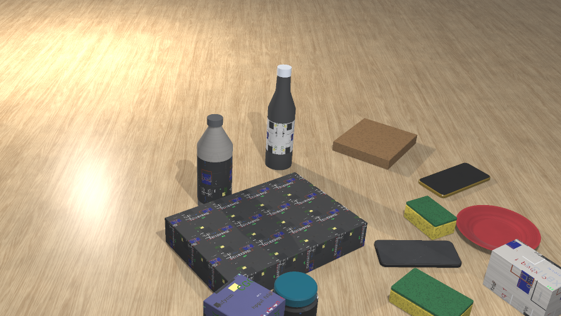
* **how much farther the bottle at pixel 280,123 is than the sponge at pixel 428,296:** 12.8 in
* **Euclidean distance the sponge at pixel 428,296 to the bottle at pixel 280,123:** 19.6 in
* **distance camera to pixel 228,246:** 41.0 in
* **viewer distance to the box at pixel 264,232:** 42.6 in
* **farther object (the plate at pixel 496,227 | pixel 14,268):** the plate at pixel 496,227
* **pixel 504,290 distance from lens:** 40.9 in
* **estimated depth of pixel 329,242:** 42.5 in
* **closer: pixel 487,56 or pixel 203,155:** pixel 203,155
